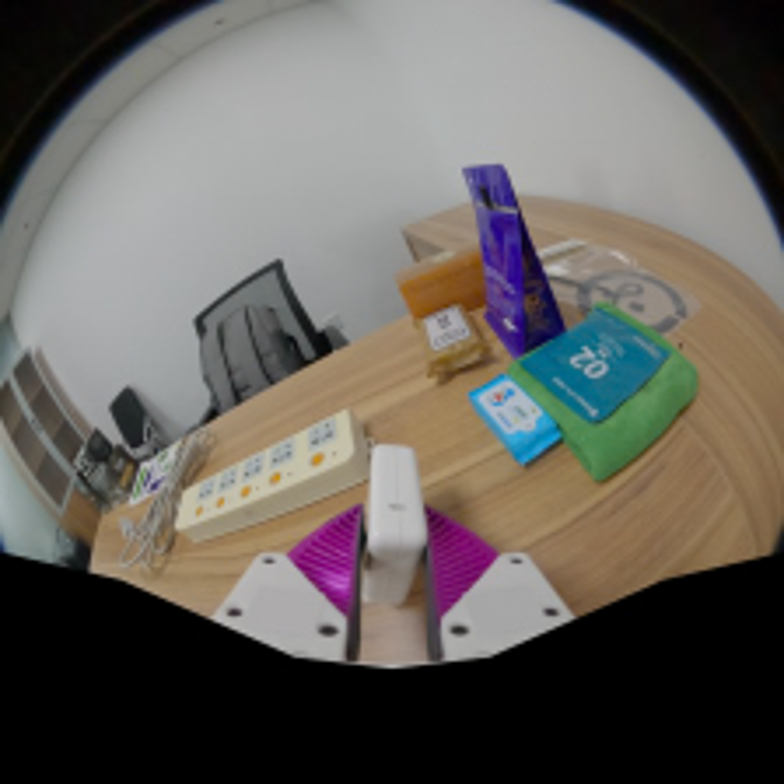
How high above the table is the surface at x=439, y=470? Approximately 0.000 m.
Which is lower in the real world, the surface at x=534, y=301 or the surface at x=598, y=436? The surface at x=598, y=436.
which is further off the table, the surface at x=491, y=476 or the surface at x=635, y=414 The surface at x=635, y=414.
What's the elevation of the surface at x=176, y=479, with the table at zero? Approximately 0.028 m.
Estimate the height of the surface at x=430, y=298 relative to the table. Approximately 0.043 m.
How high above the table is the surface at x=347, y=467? Approximately 0.027 m.
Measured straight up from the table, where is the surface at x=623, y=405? Approximately 0.026 m.
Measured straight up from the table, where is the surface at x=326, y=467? Approximately 0.034 m.
